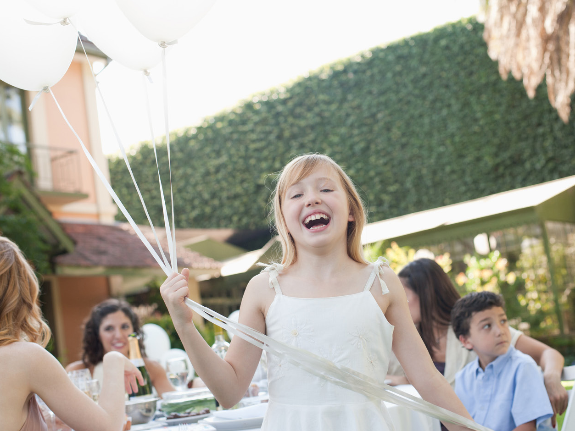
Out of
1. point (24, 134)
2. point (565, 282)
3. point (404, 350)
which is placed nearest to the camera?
point (404, 350)

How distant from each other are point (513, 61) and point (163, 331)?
6534 mm

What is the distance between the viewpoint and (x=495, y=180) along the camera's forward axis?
11.7 meters

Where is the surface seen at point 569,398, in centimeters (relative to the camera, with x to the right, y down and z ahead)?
(111, 72, 226)

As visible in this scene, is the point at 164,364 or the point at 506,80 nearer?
the point at 164,364

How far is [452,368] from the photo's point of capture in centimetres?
287

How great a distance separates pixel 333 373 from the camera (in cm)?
150

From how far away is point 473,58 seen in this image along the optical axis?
11908mm

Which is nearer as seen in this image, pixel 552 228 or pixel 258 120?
pixel 552 228

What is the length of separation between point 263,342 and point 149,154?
1543cm

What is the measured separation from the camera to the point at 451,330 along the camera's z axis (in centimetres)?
291

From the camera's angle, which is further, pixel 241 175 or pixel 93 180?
pixel 241 175

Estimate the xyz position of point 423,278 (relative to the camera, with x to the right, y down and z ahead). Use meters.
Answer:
(0.72, 0.33, 3.04)

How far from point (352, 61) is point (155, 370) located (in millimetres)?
11310

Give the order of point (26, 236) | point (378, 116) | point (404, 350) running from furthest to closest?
point (378, 116), point (26, 236), point (404, 350)

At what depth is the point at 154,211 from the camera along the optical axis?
16.4 m

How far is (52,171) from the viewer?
10.3 metres

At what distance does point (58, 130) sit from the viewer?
10.6 meters

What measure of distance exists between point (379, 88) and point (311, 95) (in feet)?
6.10

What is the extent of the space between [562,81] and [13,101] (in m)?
8.90

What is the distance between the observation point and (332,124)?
14.0 meters

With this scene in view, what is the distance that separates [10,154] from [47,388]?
646cm

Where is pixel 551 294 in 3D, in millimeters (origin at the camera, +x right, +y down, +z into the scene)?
(3748, 1124, 8175)
